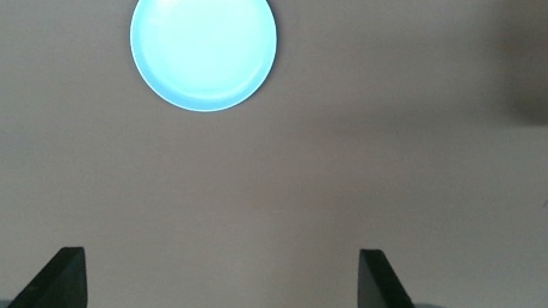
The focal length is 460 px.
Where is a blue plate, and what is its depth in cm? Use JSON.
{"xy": [203, 38], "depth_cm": 59.1}
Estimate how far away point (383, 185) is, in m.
0.627
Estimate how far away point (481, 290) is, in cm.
65.5
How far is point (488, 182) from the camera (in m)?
0.618
